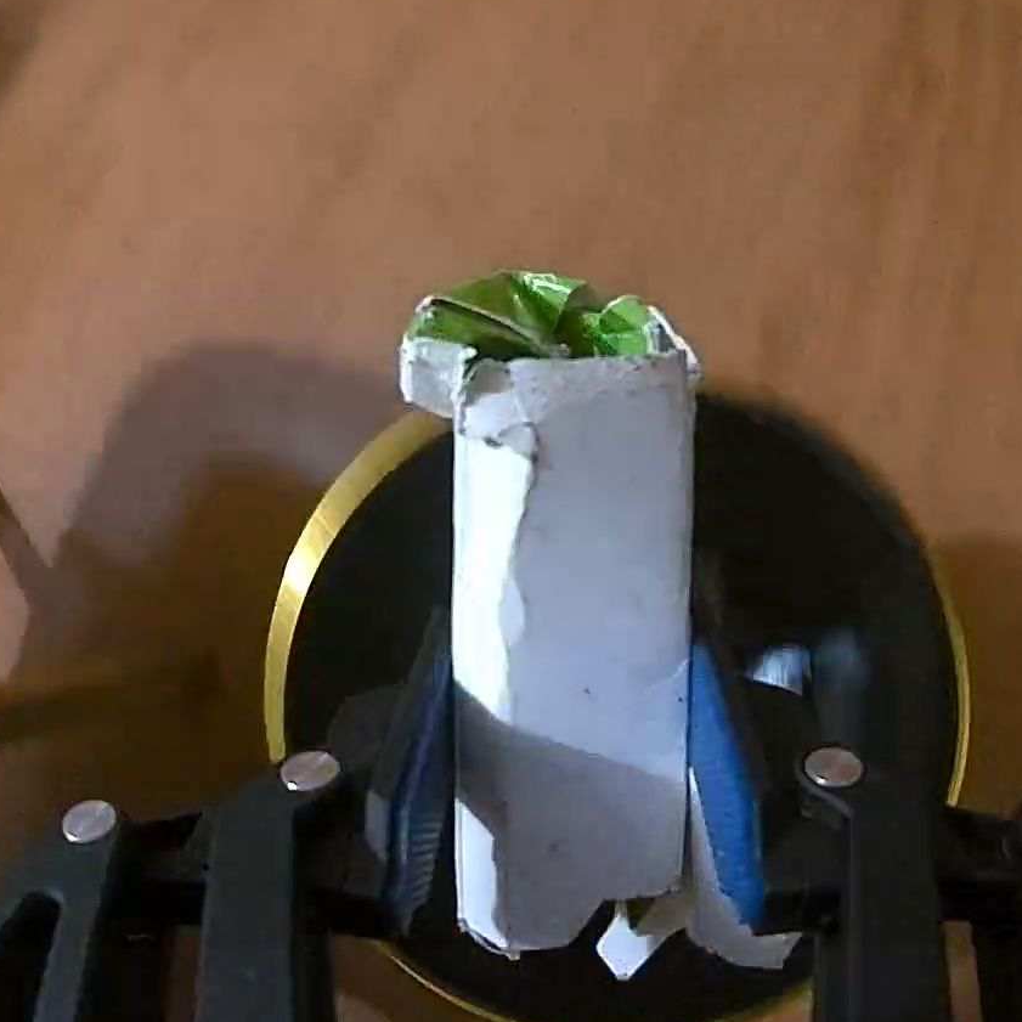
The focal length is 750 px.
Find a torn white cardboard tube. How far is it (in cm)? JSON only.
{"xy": [570, 603], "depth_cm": 10.4}
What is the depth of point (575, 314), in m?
0.134
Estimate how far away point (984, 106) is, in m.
0.523
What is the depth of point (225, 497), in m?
0.543
